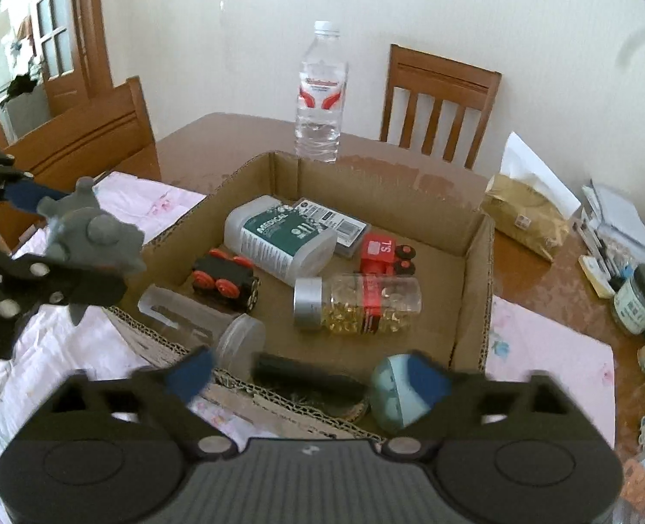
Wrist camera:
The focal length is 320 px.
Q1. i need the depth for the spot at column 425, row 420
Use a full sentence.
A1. In camera coordinates, the spot at column 425, row 420 has a depth of 6.4 centimeters.

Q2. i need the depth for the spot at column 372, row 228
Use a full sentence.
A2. In camera coordinates, the spot at column 372, row 228 has a depth of 35.5 centimeters.

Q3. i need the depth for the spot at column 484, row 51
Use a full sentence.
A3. In camera coordinates, the spot at column 484, row 51 has a depth of 81.4 centimeters.

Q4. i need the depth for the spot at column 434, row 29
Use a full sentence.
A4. In camera coordinates, the spot at column 434, row 29 has a depth of 83.5 centimeters.

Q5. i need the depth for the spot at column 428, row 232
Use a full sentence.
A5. In camera coordinates, the spot at column 428, row 232 has a depth of 33.4 centimeters.

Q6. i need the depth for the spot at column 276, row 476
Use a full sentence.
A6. In camera coordinates, the spot at column 276, row 476 has a depth of 4.5 centimeters.

